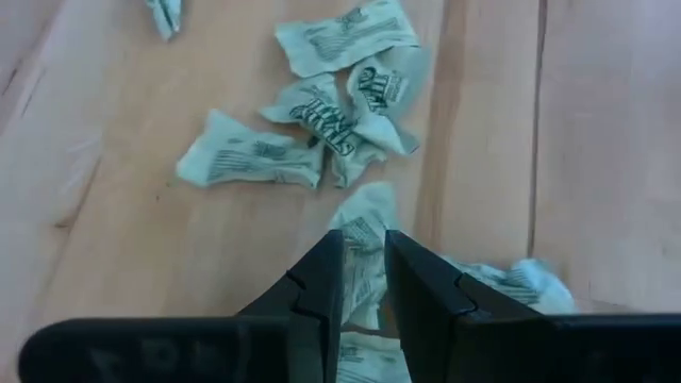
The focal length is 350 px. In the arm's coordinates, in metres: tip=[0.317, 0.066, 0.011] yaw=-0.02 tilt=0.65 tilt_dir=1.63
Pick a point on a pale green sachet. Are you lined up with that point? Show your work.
Pale green sachet: pixel (235, 153)
Spot straight below the gripper: (370, 253)
Gap right in the picture ≈ -0.052 m
Gap up in the picture ≈ 0.040 m
Picture right, in the arm's axes = (cos(yaw), sin(yaw)) = (cos(-0.02), sin(-0.02)) = (1.000, -0.020)
Picture up, in the arm's axes = (-sin(yaw), cos(yaw)) = (0.020, 1.000)
Move = gap right * picture right + gap up * picture up = -0.052 * (1.000, -0.020) + 0.040 * (0.020, 1.000) = (-0.051, 0.041) m
New position = tip + move = (0.317, 0.066) + (-0.051, 0.041) = (0.266, 0.107) m
Length of the move = sqrt((-0.051)^2 + 0.041^2) = 0.065 m
Lined up (within 0.02 m)? 0.065 >= 0.02, so no
